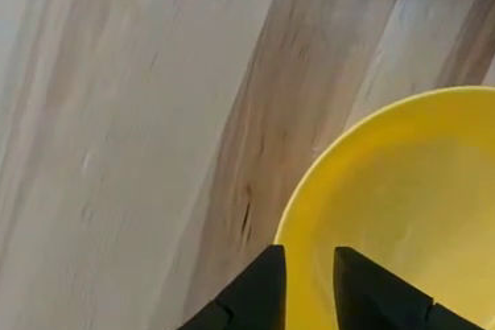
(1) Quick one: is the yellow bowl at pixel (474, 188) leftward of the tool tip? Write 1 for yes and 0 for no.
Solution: 0
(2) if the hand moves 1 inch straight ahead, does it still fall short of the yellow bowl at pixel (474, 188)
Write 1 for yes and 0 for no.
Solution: 1
